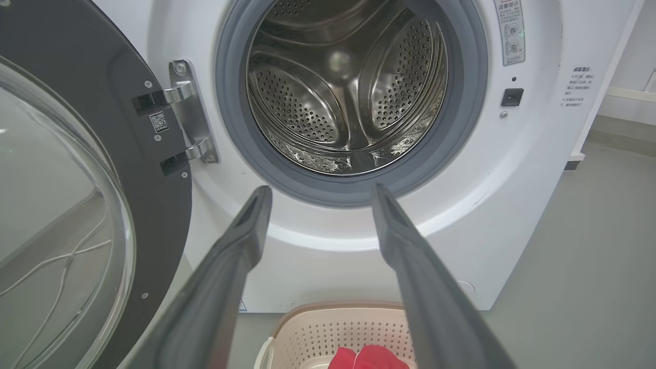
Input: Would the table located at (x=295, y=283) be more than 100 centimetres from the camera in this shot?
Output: Not found.
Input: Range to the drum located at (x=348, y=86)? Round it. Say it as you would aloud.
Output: Seventy centimetres.
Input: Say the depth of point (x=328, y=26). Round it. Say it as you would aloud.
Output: Sixty-one centimetres.
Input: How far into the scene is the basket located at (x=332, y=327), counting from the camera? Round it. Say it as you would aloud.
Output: Forty-seven centimetres.
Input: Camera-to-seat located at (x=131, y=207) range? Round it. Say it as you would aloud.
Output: No seat in this image.
